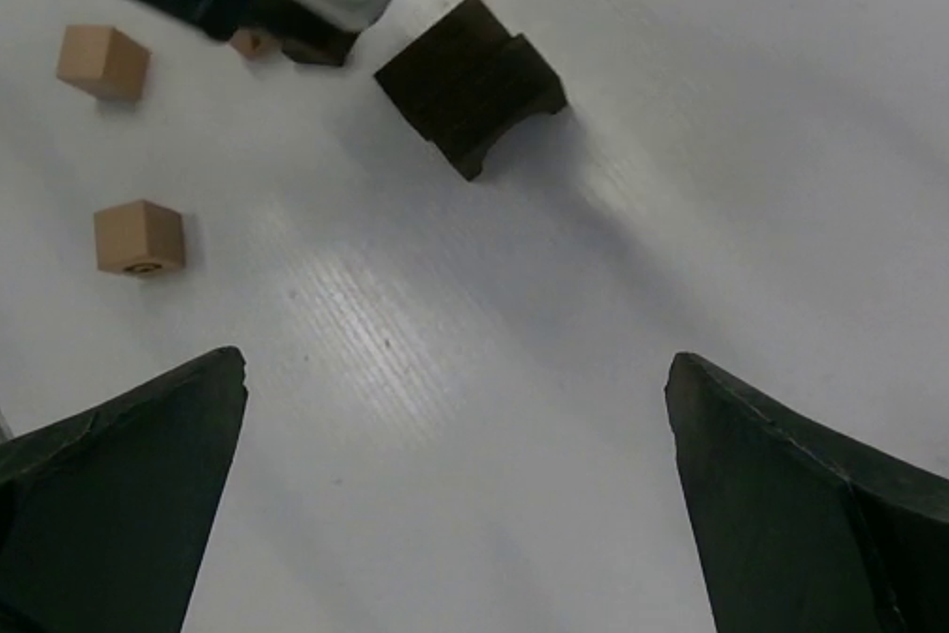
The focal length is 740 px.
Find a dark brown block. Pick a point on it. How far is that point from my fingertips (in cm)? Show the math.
Where the fingertips would meet: pixel (454, 368), depth ≈ 14.9 cm
Dark brown block: pixel (468, 81), depth ≈ 31.8 cm
Ahead = object depth - fingertip depth = 31.8 - 14.9 = 16.9 cm
Right of the fingertips ≈ 0.0 cm
Down from the fingertips ≈ -10.2 cm
Distance = sqrt(ahead^2 + right^2 + down^2) = sqrt(16.9^2 + 0.0^2 + (-10.2)^2) = 19.7 cm
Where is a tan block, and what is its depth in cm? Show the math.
Pixel: (138, 233)
Edges: (140, 201), (140, 275)
Size in pixels = 275 - 201 = 74 px
Physical size ≈ 3.7 cm
Distance = focal length * physical size / size in pixels = 740 * 3.7 / 74 = 37.0 cm
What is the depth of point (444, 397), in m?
0.334
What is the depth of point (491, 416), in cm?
32.7
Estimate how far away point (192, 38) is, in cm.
39.7
